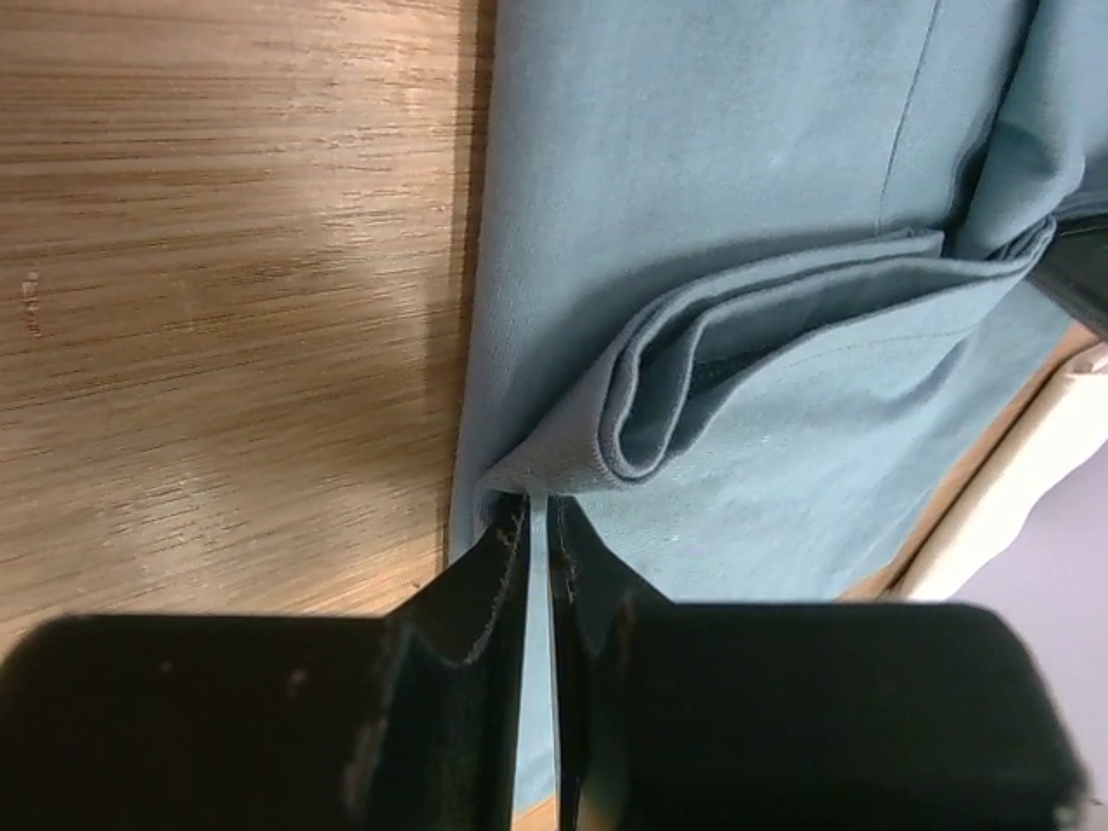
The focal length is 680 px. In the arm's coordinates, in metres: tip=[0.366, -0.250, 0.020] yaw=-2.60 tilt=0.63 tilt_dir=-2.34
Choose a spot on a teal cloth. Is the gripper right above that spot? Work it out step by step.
Teal cloth: at (762, 173)
Going straight down, the gripper lands at: (528, 489)
Offset right in the image: about 0.053 m
Offset up in the image: about 0.061 m
Image right, in the arm's axes = (cos(yaw), sin(yaw)) = (cos(-2.60), sin(-2.60)) = (-0.857, -0.516)
Image up, in the arm's axes = (-sin(yaw), cos(yaw)) = (0.516, -0.857)
Move = offset right * image right + offset up * image up = 0.053 * (-0.857, -0.516) + 0.061 * (0.516, -0.857) = (-0.014, -0.080) m
Goal = tip + move = (0.366, -0.250) + (-0.014, -0.080) = (0.352, -0.330) m
Length of the move = sqrt((-0.014)^2 + (-0.080)^2) = 0.081 m
Lined up (within 0.02 m)? 0.081 >= 0.02, so no
